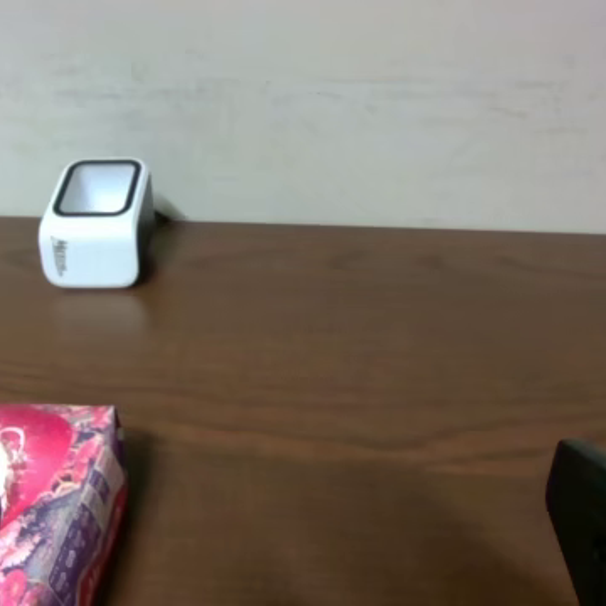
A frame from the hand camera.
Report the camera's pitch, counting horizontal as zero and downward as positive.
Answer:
About 32°.
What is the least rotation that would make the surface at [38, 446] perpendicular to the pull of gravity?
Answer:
About 3°.
